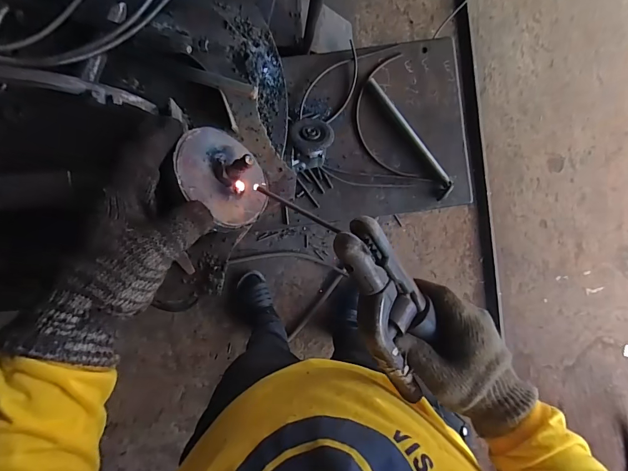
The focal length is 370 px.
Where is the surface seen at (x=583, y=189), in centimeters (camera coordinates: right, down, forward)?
(96.2, -16.4, 127.4)

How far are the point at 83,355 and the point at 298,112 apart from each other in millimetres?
561

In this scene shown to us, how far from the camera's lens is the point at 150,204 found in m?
0.295

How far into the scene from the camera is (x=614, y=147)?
1285mm

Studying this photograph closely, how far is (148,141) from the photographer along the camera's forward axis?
0.989ft

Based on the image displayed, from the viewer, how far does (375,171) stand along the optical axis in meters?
0.711

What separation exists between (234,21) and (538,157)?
1188 millimetres

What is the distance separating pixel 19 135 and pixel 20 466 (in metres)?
0.318

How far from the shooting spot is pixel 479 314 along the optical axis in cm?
33.5

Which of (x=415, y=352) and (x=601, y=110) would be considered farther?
(x=601, y=110)

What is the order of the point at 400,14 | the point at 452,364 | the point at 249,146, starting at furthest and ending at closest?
1. the point at 400,14
2. the point at 249,146
3. the point at 452,364

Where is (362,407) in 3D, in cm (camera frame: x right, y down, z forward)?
(3.8, 13.3, 28.6)

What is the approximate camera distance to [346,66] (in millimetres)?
700

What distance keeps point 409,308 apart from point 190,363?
3.572 feet

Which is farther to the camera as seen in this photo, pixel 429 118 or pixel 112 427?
pixel 112 427

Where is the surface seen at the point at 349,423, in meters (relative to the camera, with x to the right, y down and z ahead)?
(0.026, 0.135, 0.267)

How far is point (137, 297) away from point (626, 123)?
5.469 feet

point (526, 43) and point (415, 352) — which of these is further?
point (526, 43)

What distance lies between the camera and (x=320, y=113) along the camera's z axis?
712mm

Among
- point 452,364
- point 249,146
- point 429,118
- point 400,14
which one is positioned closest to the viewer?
point 452,364

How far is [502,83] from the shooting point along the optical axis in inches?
48.51

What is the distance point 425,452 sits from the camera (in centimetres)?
25.3

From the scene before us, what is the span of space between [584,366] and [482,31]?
1.227 metres
